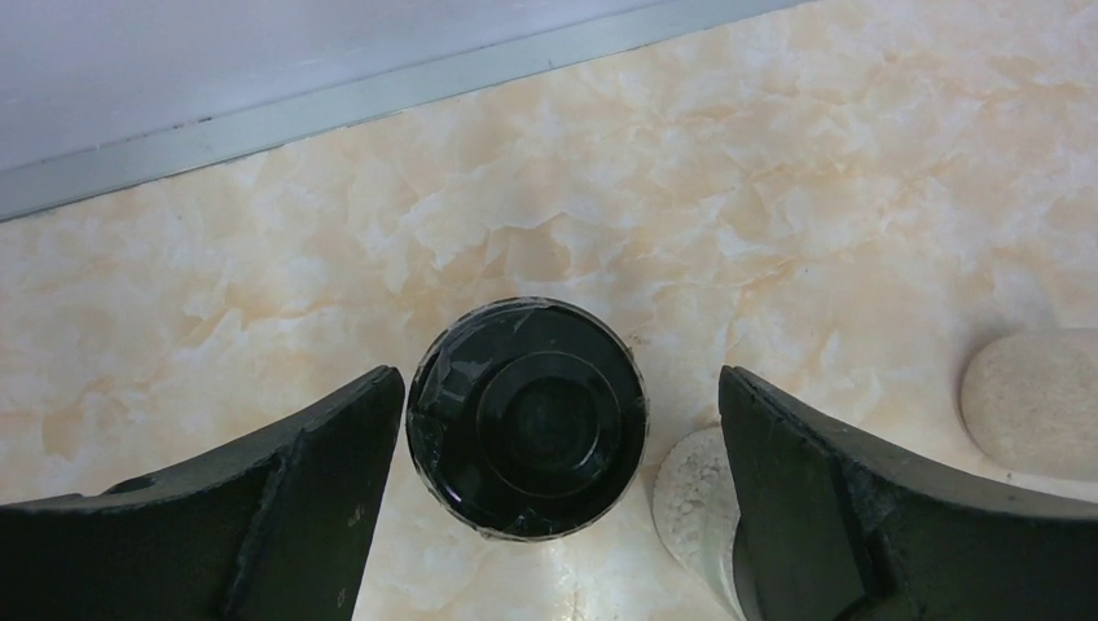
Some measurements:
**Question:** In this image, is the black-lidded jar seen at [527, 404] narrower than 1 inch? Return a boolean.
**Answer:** False

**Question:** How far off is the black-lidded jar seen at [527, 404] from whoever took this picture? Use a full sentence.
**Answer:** The black-lidded jar seen at [527, 404] sits 4.8 inches from the camera.

